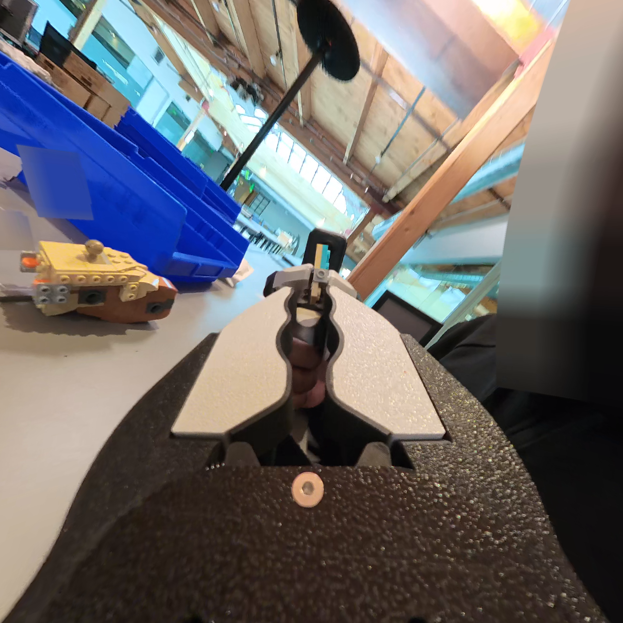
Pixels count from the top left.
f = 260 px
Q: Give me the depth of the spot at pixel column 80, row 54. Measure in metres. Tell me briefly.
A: 2.02 m, roughly.
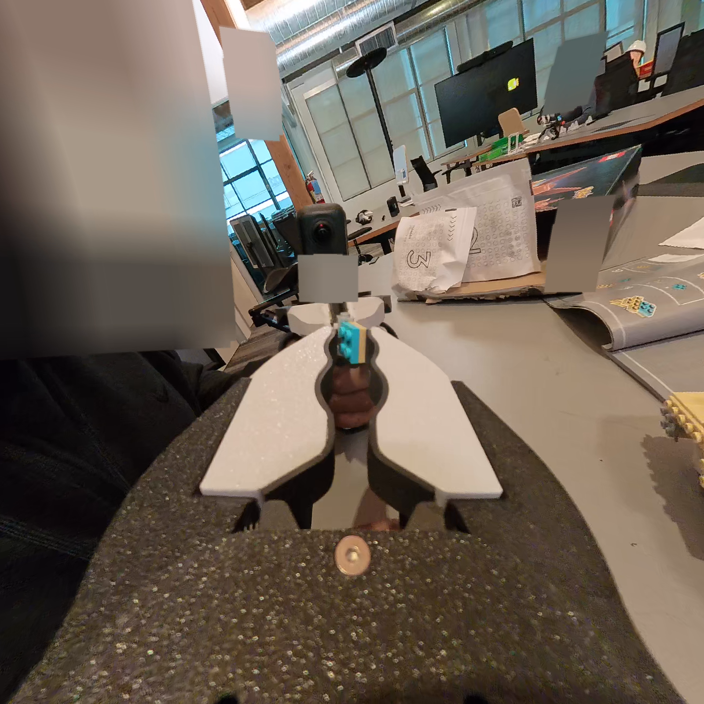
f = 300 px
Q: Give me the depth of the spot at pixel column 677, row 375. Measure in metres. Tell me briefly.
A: 0.20 m, roughly.
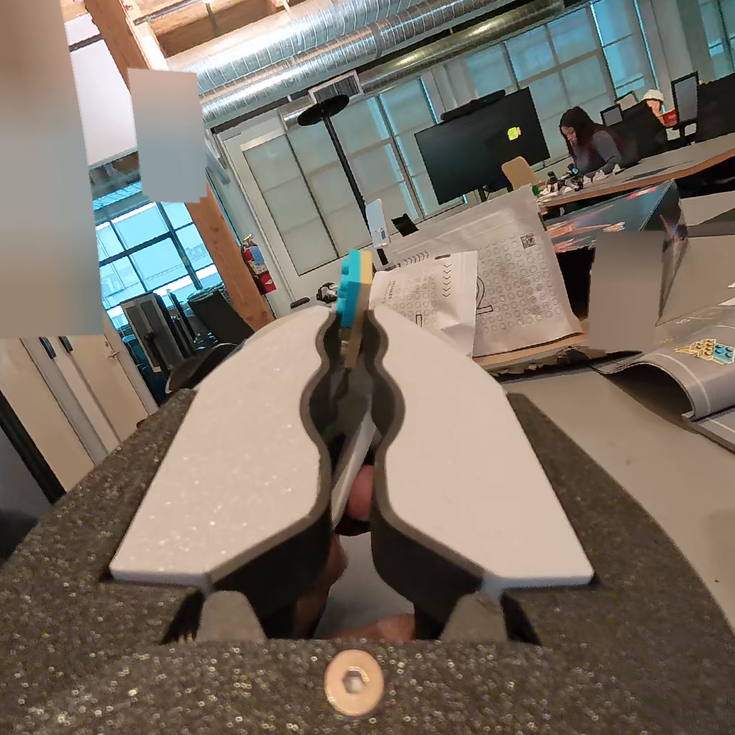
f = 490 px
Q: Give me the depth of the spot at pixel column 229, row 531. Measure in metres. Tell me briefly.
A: 0.07 m, roughly.
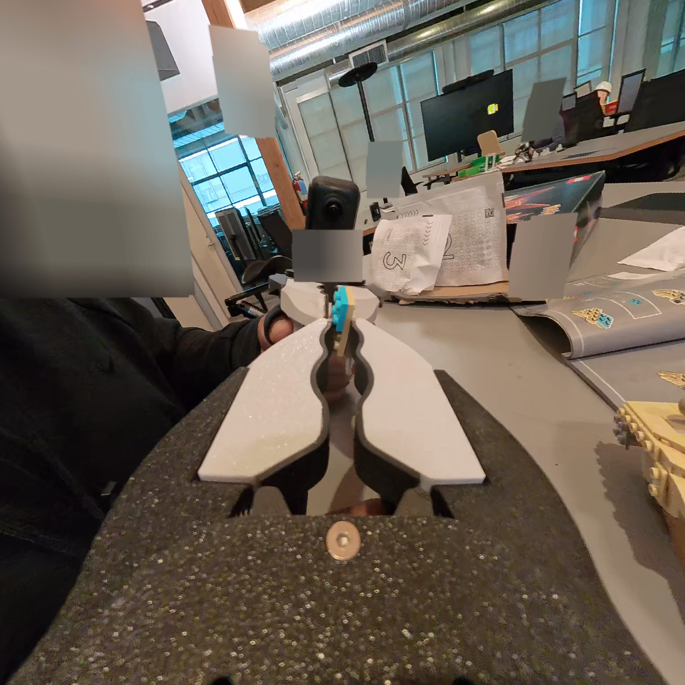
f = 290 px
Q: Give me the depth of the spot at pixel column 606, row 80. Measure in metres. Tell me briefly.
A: 4.94 m, roughly.
